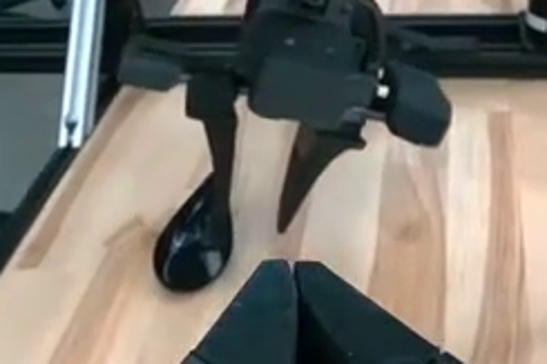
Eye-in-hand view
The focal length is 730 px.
With the gripper opened to 4.7 inches, will the black teardrop plate fit between the fingers?
1: Yes 2: No
1: Yes
